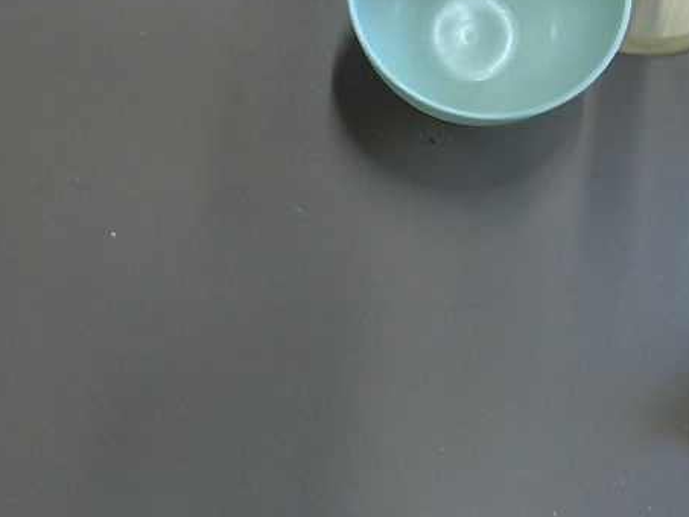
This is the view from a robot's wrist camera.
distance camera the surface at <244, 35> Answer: Roughly 38.6 centimetres.
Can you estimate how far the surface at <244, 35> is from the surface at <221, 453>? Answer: Roughly 22.3 centimetres.
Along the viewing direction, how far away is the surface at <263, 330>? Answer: Roughly 36.4 centimetres.
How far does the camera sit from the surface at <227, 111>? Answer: Roughly 38.0 centimetres.
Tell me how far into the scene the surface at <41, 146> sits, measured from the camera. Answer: Roughly 37.9 centimetres.
